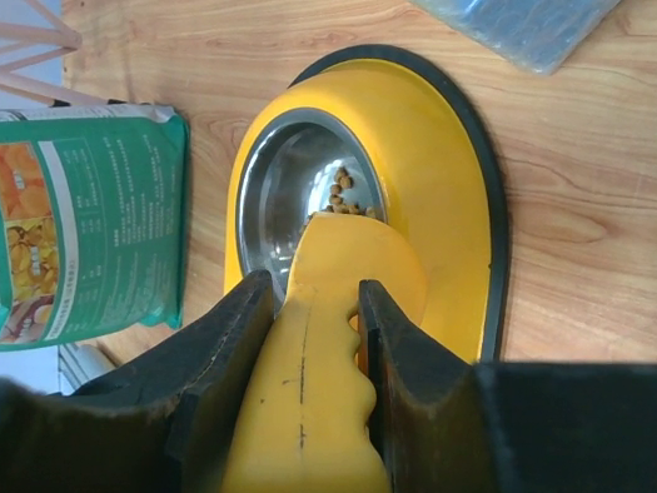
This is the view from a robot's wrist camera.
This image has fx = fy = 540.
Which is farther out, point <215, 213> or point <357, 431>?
point <215, 213>
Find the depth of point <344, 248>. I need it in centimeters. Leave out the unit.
17.9
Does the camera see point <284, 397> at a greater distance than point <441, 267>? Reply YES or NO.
NO
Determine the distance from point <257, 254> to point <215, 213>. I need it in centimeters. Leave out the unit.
13.2
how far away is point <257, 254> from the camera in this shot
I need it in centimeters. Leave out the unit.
34.5
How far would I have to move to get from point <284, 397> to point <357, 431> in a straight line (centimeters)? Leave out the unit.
1.4
